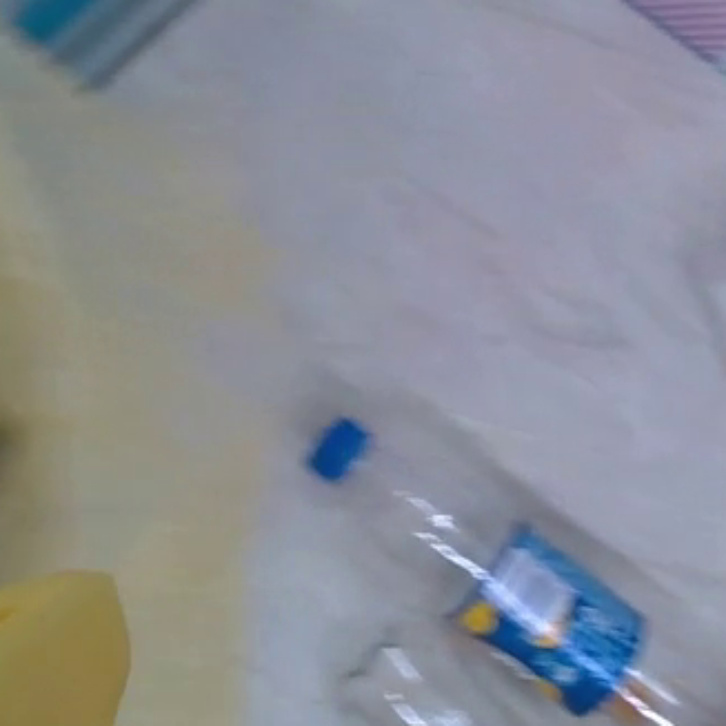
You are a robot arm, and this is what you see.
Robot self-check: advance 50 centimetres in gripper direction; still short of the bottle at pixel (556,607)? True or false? false
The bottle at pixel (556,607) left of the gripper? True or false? false
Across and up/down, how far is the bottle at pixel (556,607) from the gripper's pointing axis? 2.7 centimetres to the right, 22.5 centimetres down
